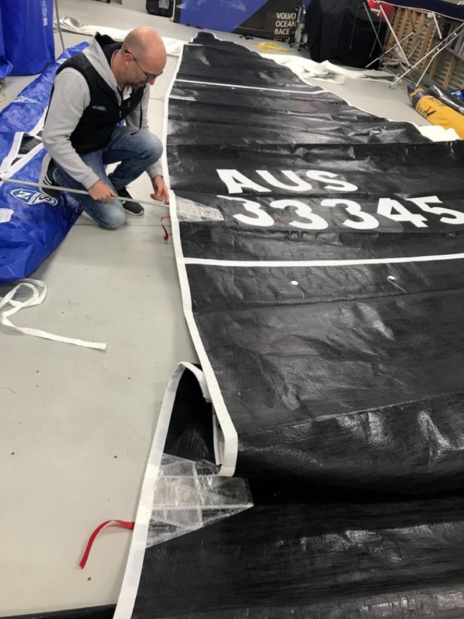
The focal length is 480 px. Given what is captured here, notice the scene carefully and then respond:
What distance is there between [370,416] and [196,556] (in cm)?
54

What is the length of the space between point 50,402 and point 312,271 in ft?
3.48

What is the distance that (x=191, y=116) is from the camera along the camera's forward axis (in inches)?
118

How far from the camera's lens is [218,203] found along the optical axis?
2.17 metres

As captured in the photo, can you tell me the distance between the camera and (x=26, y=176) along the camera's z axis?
201 centimetres

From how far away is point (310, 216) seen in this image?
2182 millimetres

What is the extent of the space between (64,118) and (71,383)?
93cm

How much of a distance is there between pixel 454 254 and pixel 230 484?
1494 mm

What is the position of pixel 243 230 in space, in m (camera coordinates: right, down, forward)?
(0.05, -0.34, 2.03)

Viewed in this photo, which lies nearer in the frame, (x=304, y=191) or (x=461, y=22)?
(x=304, y=191)

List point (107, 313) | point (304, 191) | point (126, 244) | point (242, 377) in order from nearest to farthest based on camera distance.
point (242, 377) < point (107, 313) < point (126, 244) < point (304, 191)

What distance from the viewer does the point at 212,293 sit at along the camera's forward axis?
1.69 metres

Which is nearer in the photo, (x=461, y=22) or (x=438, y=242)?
(x=438, y=242)

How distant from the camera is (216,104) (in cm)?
322

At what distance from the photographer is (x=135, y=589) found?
936 millimetres

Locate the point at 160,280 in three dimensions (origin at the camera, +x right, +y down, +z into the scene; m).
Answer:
(-0.27, -0.11, 1.84)

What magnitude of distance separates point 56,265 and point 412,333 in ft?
4.29

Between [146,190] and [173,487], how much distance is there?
1.70 metres

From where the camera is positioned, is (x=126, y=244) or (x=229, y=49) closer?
(x=126, y=244)

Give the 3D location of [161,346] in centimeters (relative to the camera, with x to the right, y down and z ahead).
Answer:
(-23, 12, 155)

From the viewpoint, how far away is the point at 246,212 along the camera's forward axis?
215cm

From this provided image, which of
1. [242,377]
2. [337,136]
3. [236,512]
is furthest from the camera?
[337,136]

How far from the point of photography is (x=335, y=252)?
1.98 m
